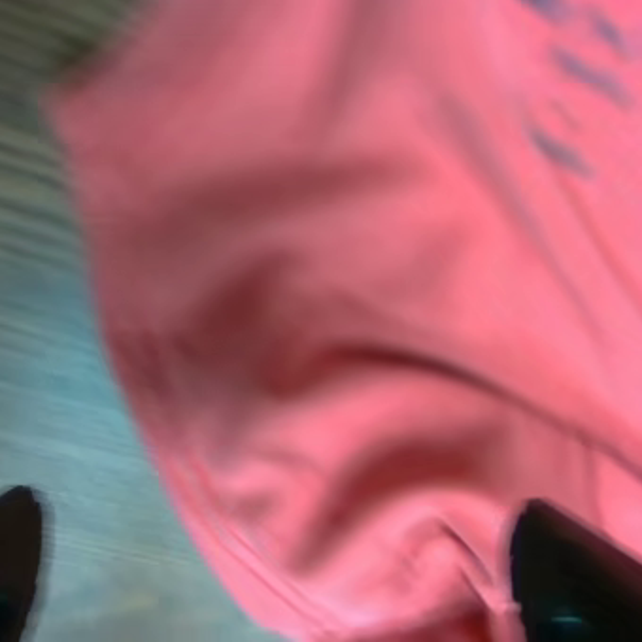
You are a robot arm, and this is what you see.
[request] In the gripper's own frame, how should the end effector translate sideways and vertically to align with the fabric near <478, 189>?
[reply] Right by 55 mm, up by 26 mm.
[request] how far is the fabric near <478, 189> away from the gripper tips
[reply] About 112 mm.
